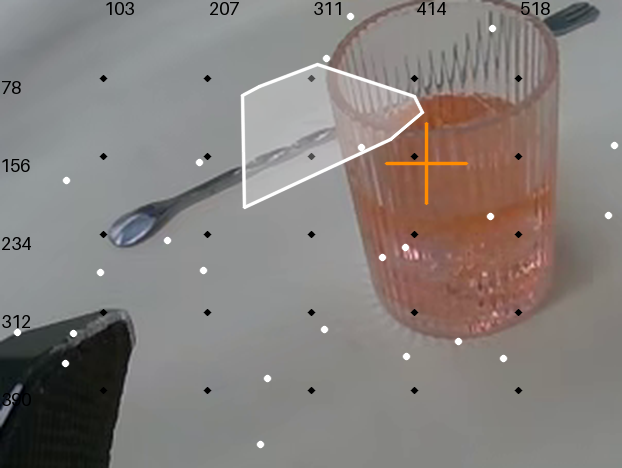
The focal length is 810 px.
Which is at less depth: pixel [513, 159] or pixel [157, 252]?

pixel [513, 159]

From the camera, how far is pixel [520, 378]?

approx. 27.3 centimetres

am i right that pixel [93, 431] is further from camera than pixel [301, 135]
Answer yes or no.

no

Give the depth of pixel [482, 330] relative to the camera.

approx. 28.8 centimetres

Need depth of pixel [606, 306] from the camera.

approx. 28.6 centimetres

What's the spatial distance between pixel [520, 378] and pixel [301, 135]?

approx. 16.1 centimetres

